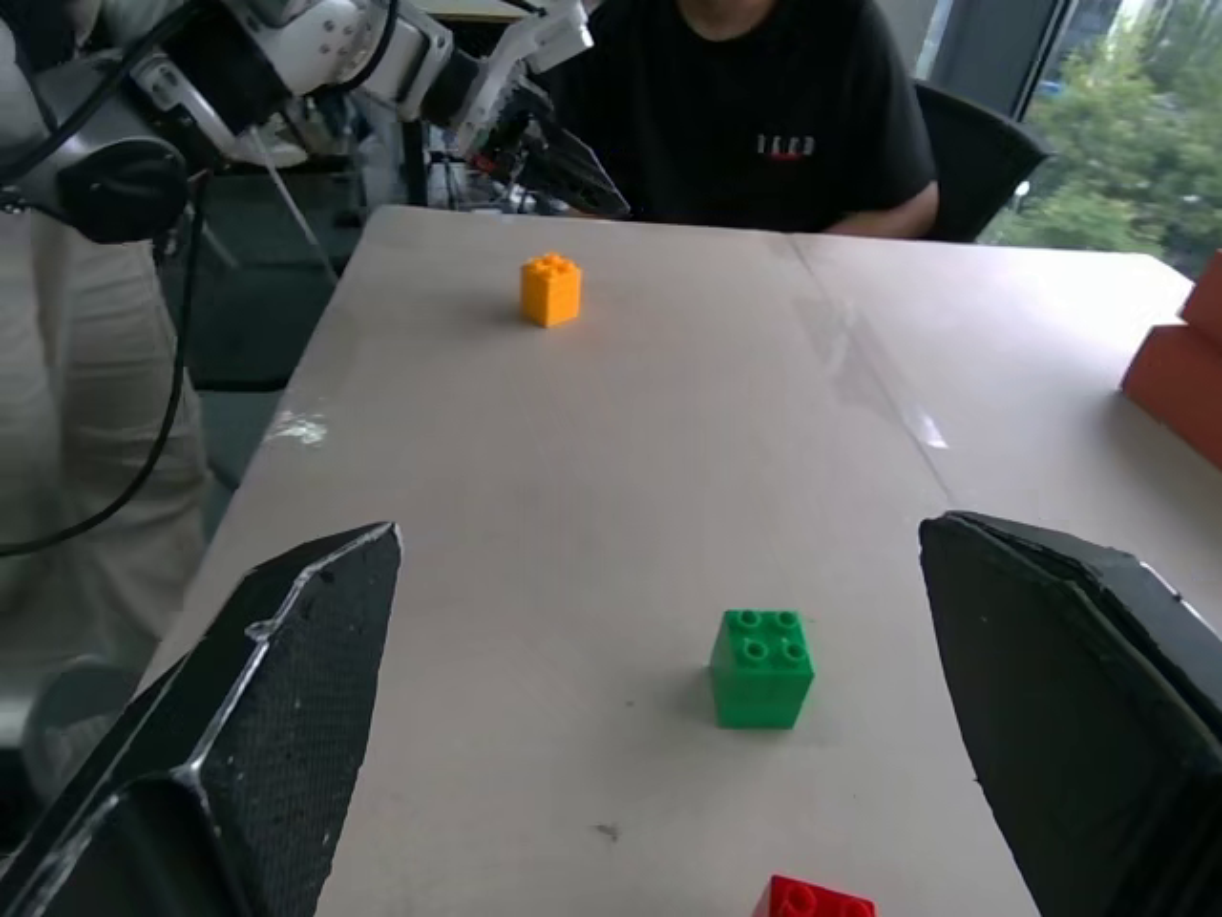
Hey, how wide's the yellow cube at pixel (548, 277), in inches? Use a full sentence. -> The span of the yellow cube at pixel (548, 277) from edge to edge is 1.6 inches.
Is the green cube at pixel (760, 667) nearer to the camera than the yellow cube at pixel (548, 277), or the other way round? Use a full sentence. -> When the yellow cube at pixel (548, 277) and the green cube at pixel (760, 667) are compared by distance to the camera, the closer is the green cube.
